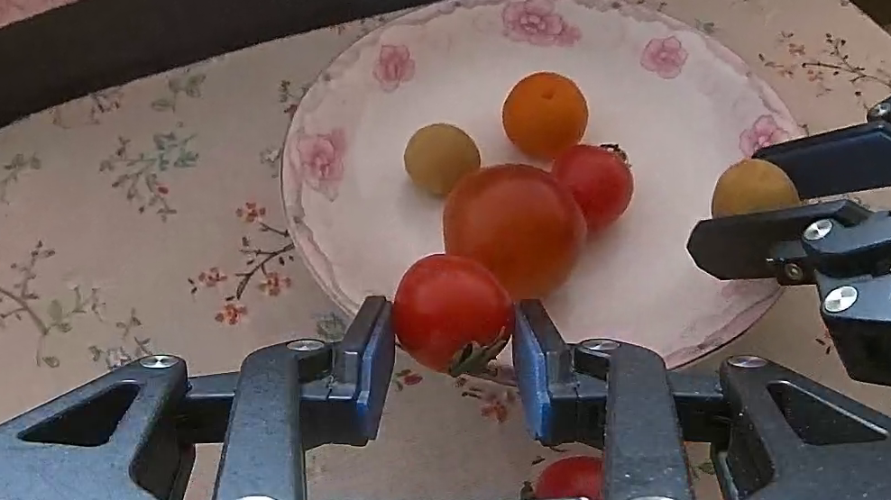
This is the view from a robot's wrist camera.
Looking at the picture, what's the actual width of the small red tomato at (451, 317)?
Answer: 1.1 in
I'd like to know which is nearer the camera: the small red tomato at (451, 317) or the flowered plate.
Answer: The small red tomato
